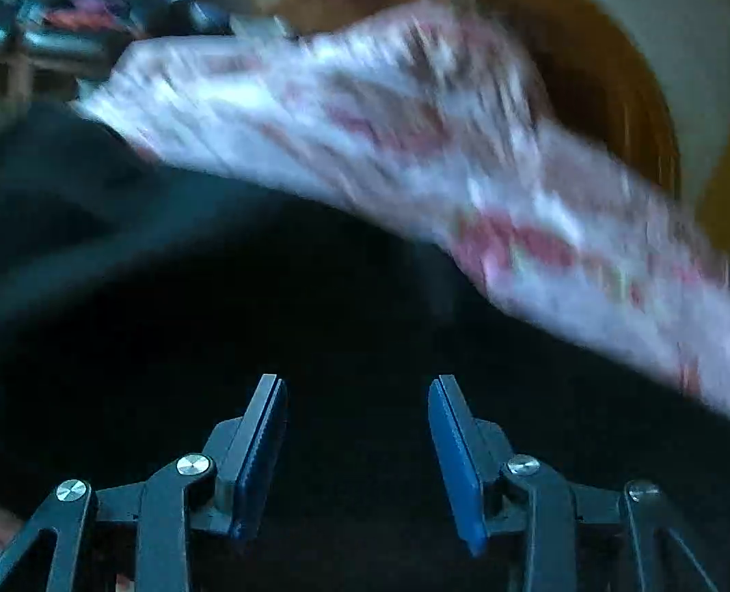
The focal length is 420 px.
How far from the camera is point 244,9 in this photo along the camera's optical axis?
154.2cm

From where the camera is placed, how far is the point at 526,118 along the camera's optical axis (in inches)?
45.56

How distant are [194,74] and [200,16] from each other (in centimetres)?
133.9

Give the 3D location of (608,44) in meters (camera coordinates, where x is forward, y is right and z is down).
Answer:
(1.398, 1.107, -1.110)

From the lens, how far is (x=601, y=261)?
0.46 metres

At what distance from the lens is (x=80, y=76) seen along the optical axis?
1.24m

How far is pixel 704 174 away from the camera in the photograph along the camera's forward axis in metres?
1.67

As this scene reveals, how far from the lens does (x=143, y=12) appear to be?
44.08 inches

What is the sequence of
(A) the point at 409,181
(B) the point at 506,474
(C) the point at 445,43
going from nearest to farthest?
1. (B) the point at 506,474
2. (A) the point at 409,181
3. (C) the point at 445,43

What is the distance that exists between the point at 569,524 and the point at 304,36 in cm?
192.8

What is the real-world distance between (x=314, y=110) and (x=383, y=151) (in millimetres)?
94

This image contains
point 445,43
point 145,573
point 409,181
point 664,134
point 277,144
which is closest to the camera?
point 145,573

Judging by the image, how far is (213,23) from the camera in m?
1.42

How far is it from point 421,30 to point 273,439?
4.746ft

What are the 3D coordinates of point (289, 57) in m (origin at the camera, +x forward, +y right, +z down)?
(0.563, -0.115, -0.365)

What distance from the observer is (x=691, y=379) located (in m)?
0.34

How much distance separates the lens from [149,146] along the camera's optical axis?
0.863ft

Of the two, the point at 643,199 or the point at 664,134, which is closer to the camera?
the point at 643,199

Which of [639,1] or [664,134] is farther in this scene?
[664,134]

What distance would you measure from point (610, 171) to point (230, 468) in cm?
83.0

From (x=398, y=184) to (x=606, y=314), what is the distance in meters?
0.25

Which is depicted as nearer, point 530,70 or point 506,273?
point 506,273

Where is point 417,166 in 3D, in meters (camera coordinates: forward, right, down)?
(0.449, 0.059, -0.143)
